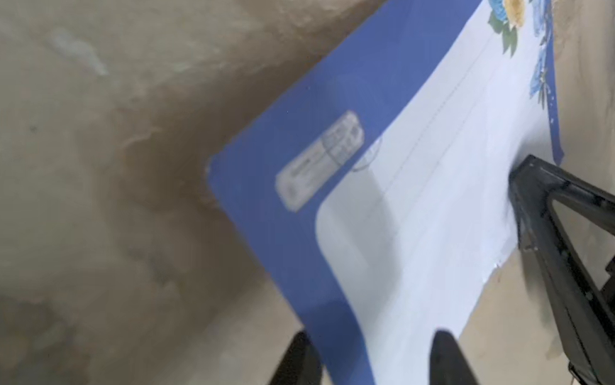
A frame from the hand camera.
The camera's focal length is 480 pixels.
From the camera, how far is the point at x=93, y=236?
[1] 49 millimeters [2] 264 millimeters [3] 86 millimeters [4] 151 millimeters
3
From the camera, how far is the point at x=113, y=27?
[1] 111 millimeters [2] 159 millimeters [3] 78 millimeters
3
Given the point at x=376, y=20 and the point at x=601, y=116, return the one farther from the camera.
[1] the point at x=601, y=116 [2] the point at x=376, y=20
1
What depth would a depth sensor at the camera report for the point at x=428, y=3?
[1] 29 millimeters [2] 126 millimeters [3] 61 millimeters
2
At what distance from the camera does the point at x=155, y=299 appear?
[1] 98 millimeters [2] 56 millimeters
1
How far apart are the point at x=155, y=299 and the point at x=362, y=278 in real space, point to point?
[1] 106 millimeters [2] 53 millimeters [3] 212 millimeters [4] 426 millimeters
2
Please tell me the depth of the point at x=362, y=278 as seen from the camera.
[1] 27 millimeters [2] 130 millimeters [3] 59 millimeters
2
